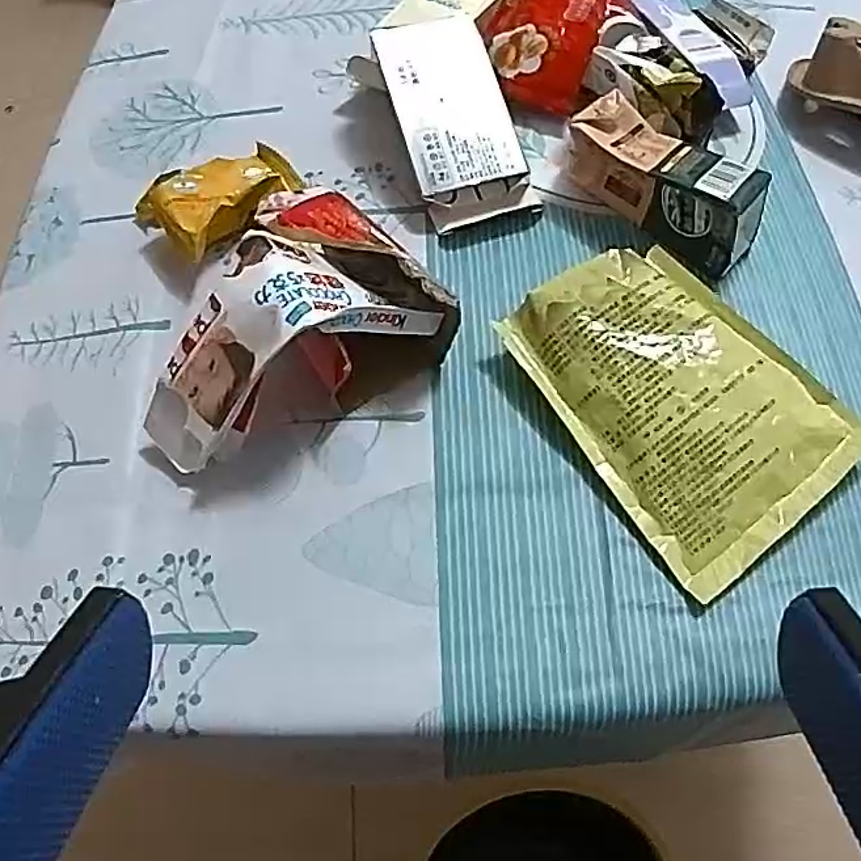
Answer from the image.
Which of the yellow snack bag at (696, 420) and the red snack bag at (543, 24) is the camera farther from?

Of the pair the yellow snack bag at (696, 420) and the red snack bag at (543, 24), the one farther out is the red snack bag.

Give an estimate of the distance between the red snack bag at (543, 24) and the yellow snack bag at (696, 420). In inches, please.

Measured in 3D, the distance from the red snack bag at (543, 24) to the yellow snack bag at (696, 420) is 10.3 inches.

